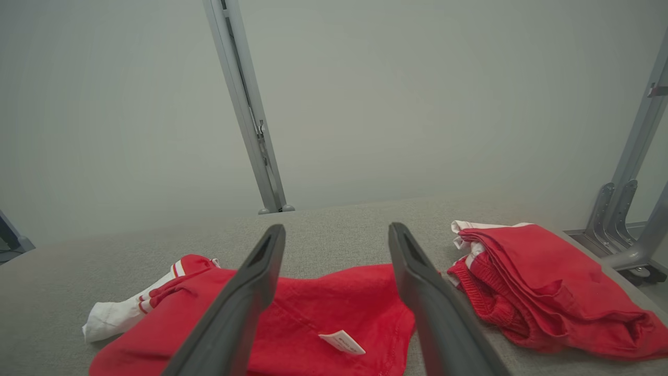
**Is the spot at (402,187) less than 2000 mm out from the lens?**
Yes.

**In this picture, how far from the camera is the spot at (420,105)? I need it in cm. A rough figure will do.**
~65 cm.

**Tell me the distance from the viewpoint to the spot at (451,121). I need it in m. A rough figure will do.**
~0.66 m.

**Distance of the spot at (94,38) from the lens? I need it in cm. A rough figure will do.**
~60 cm.

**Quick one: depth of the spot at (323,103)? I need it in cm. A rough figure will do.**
~67 cm.

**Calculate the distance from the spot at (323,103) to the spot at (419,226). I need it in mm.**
~432 mm.

